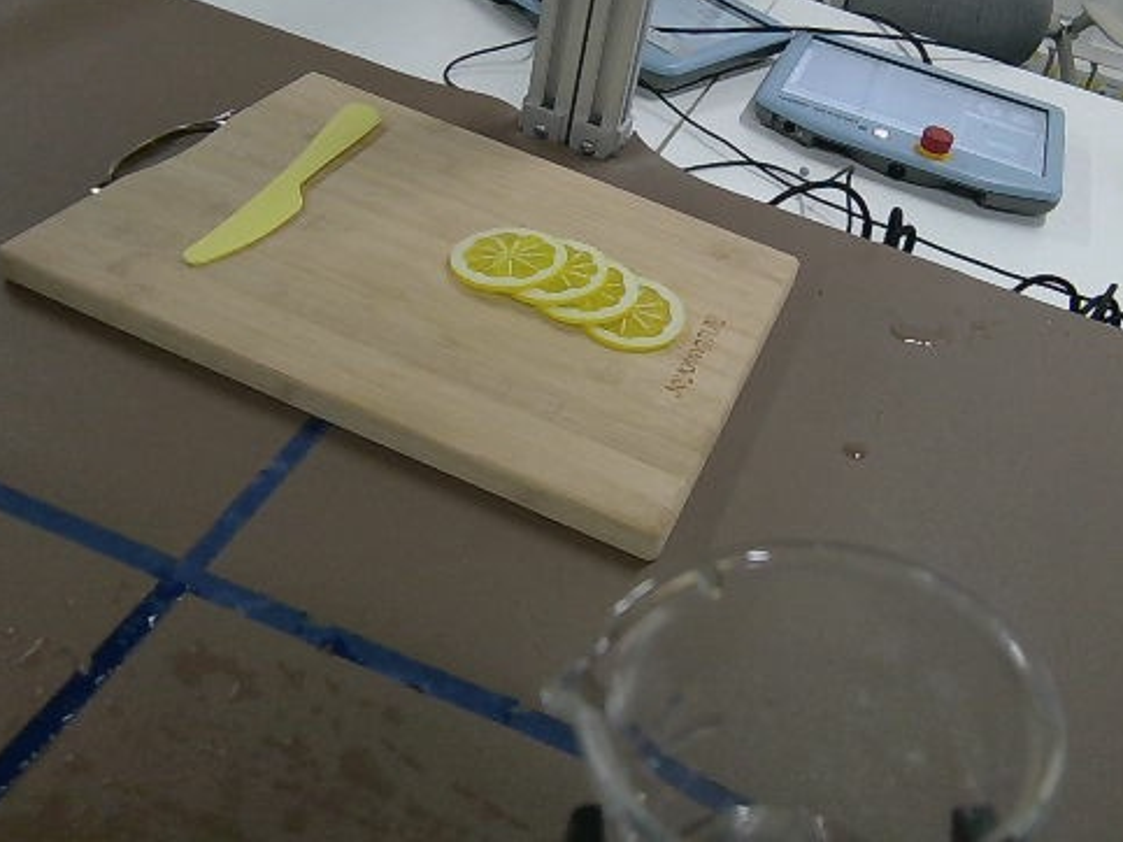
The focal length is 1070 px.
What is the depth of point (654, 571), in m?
0.446
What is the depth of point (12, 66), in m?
0.638
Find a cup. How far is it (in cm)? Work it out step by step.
Location: (787, 691)
Edge pixels: (545, 693), (1054, 693)
Size in the image = 1054 − 545 = 509 px
Actual size ≈ 20.6 cm
Depth = focal length × actual size ÷ size in the image = 1070 × 20.6 ÷ 509 = 43.3 cm
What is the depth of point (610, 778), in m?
0.369
